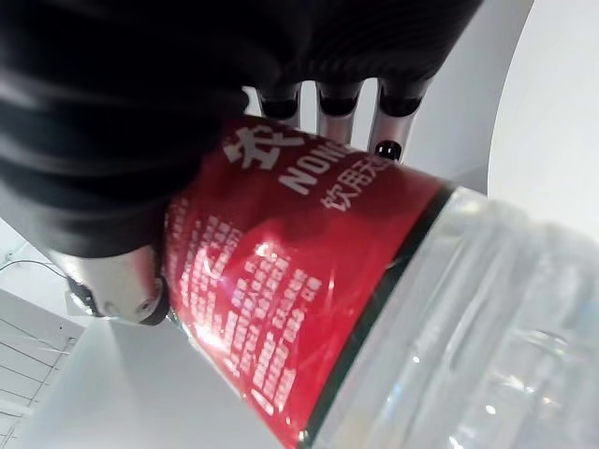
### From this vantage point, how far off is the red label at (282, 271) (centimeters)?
6.0 cm

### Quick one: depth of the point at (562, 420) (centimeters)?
4.8 cm

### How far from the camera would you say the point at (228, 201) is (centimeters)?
6.6 cm

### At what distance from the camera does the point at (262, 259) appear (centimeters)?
6.1 cm

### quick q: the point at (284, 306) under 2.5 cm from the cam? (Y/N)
N

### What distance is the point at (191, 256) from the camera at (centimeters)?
6.9 cm

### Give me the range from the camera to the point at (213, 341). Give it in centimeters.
7.1 cm

